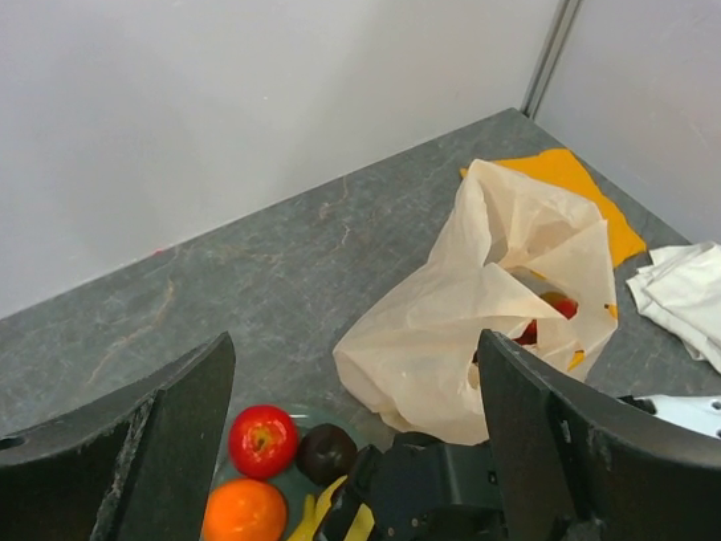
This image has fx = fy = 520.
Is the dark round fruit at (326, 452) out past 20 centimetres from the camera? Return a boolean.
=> true
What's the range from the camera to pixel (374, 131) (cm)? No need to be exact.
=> 88 centimetres
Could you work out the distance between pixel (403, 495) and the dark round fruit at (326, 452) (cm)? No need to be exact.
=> 26 centimetres
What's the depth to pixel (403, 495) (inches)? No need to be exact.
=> 12 inches
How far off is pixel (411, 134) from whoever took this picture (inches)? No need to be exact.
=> 37 inches
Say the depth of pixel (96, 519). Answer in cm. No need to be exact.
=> 7 centimetres
